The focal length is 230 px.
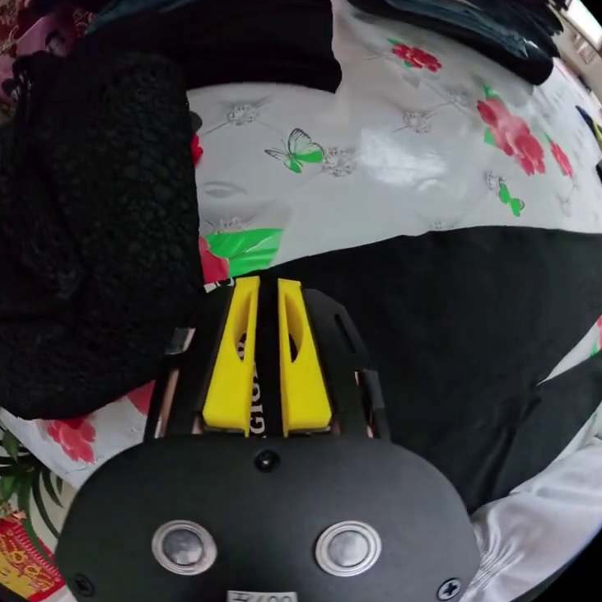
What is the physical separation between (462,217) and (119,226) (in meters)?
0.314

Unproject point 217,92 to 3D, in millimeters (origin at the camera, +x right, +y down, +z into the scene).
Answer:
(-97, -259, 202)

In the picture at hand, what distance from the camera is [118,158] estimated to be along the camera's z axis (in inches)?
4.32

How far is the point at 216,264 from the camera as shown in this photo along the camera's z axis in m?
0.199

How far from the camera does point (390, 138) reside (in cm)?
20.9

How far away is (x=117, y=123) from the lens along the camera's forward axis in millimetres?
103

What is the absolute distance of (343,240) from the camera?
0.205 m

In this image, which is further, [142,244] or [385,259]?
[385,259]

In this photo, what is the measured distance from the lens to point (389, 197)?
0.679ft

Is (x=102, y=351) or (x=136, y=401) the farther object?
(x=136, y=401)

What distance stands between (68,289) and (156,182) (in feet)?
0.310

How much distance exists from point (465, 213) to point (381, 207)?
0.105 meters

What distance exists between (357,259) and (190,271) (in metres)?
0.143

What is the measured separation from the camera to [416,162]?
0.685ft

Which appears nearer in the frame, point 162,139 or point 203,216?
point 162,139

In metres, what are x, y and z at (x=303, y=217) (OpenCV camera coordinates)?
(0.003, -0.077, 0.204)

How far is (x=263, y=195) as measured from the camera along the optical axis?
0.665ft

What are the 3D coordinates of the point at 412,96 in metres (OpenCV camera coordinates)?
(0.158, -0.259, 0.211)

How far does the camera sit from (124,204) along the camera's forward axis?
0.388 feet

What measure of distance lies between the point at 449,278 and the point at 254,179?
22.0 cm

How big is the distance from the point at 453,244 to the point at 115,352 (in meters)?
0.316
